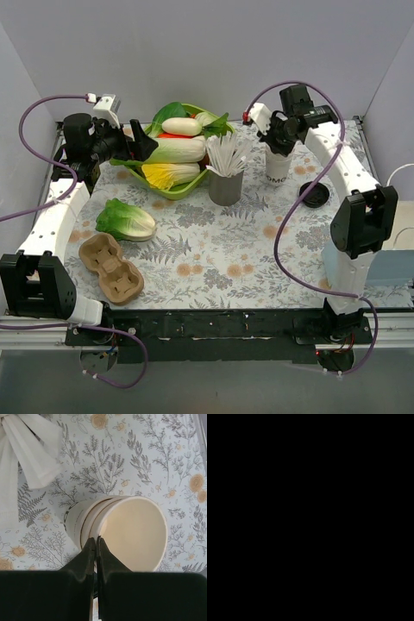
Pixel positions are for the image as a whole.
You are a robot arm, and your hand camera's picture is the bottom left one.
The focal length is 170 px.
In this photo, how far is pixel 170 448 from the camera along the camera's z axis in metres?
0.341

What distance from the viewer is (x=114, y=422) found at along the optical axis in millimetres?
293

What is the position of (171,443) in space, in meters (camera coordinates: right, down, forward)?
(0.135, -0.147, 0.339)

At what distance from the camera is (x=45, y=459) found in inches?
3.85

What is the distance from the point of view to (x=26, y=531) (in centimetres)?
29.7

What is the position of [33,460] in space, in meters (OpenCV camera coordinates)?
(-0.043, -0.035, 0.103)

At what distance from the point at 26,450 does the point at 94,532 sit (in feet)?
0.262

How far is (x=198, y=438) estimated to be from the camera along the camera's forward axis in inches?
14.03

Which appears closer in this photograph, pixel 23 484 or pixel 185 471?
pixel 23 484

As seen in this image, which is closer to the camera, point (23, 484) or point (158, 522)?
point (158, 522)

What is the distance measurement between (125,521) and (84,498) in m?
0.123

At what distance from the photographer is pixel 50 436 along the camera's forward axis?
95mm

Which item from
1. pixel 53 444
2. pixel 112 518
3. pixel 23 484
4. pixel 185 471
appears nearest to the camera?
pixel 53 444

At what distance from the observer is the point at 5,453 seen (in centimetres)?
13.0

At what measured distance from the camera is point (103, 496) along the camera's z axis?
1.067 feet

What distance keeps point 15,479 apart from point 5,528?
0.037 metres

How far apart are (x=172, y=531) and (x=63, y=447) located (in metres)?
0.301
